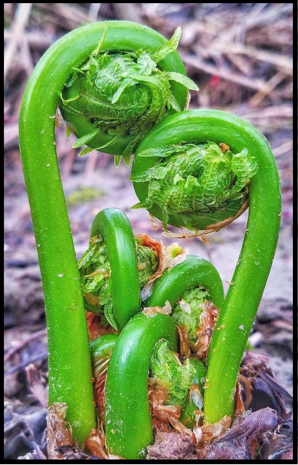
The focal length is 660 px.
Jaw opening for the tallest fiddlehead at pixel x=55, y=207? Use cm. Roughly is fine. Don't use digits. Five centimetres
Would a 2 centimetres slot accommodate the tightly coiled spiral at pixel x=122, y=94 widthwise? Nope
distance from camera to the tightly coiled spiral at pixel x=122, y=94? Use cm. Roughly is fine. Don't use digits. Sixteen centimetres
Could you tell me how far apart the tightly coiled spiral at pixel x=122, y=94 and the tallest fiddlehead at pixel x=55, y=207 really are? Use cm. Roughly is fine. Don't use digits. Four centimetres
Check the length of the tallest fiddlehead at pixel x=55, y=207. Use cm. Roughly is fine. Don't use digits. Eleven centimetres
